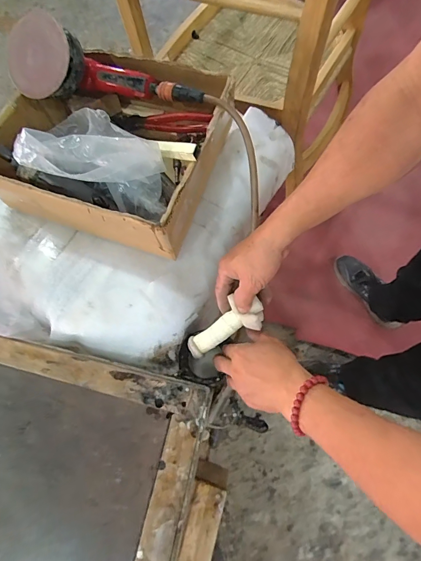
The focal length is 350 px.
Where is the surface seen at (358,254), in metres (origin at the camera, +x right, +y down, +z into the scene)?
(0.512, -0.100, 1.202)

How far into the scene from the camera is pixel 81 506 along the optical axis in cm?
45.8

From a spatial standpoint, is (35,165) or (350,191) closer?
(350,191)

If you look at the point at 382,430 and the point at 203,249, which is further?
the point at 203,249

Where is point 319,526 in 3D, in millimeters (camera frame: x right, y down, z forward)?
(289, 633, 1039)

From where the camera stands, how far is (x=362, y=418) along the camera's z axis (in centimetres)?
34.9

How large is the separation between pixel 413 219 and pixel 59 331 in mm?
1143

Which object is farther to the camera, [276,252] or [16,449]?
[16,449]

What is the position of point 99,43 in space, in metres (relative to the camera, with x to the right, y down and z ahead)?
(-0.593, -1.275, 1.693)

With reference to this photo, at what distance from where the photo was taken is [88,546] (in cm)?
44.8

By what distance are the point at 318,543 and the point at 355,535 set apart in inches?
3.98

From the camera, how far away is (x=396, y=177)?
1.186 feet

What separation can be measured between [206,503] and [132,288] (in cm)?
44.8

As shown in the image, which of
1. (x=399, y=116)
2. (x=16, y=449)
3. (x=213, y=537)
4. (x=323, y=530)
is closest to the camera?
(x=399, y=116)

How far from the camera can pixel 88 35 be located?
1.653 m

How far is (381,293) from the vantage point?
3.415ft

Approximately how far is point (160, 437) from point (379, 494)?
0.253 m

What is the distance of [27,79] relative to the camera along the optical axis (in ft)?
1.559

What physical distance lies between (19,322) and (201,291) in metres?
0.267

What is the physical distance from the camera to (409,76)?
301 mm

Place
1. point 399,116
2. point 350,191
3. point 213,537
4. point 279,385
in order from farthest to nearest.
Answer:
point 213,537
point 279,385
point 350,191
point 399,116

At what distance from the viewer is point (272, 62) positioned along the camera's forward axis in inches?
33.83

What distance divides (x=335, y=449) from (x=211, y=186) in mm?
398
